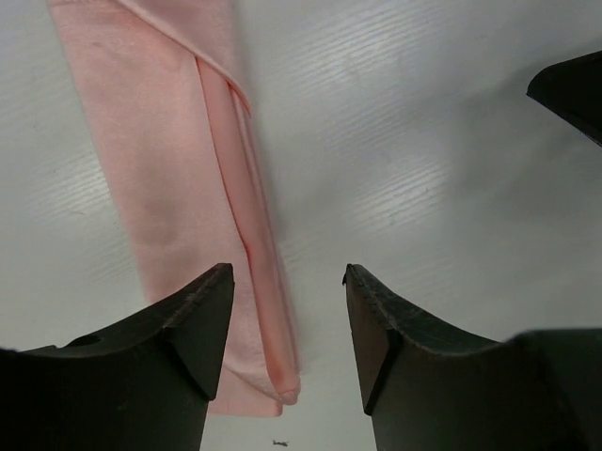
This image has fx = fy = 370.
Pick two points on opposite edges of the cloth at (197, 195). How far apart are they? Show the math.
Real size: about 8.8 cm
Edge pixels: (123, 220), (259, 176)
Size in pixels = sqrt((259 - 123)^2 + (220 - 176)^2) = 143 px
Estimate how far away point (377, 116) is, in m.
0.21
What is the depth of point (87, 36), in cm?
19.1
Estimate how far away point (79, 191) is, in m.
0.21
